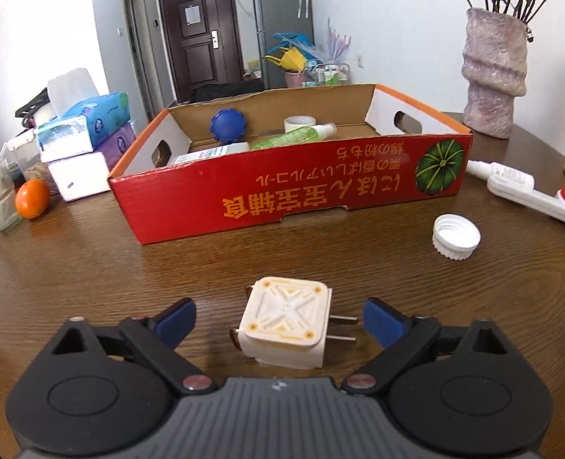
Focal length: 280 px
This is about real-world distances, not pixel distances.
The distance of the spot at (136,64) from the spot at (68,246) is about 347.9 cm.
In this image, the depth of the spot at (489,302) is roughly 15.4 cm.
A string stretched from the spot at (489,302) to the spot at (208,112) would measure 40.5 cm.
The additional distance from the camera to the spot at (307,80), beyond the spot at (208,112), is 156.6 cm.
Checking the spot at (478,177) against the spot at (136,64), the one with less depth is the spot at (478,177).
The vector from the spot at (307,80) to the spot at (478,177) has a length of 198.5 cm.
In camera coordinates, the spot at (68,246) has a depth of 24.6 cm.
